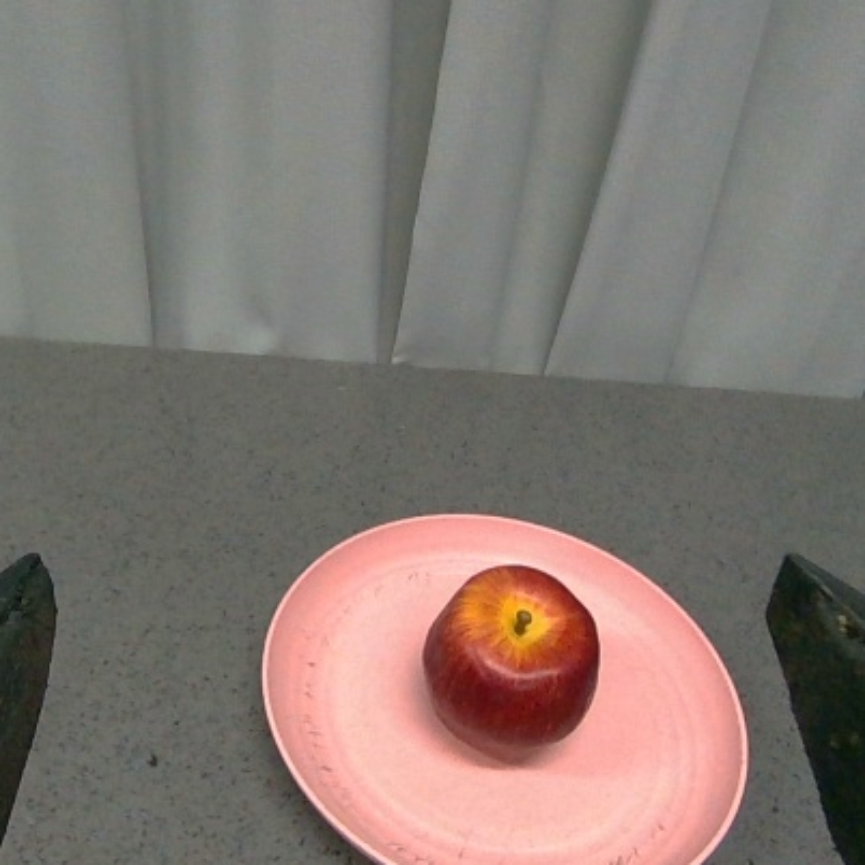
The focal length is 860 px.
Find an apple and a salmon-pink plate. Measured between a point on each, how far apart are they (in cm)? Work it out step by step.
Apple: pixel (513, 650), depth ≈ 37.0 cm
Salmon-pink plate: pixel (590, 827), depth ≈ 37.3 cm
Offset across the image ≈ 8.6 cm
Depth offset = 37.3 - 37.0 = 0.3 cm
Total distance = √(offset across the image² + depth offset²) = √(8.6² + 0.3²) = 8.6 cm
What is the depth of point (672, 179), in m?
0.619
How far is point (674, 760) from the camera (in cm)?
39.7
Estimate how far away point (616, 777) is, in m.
0.392
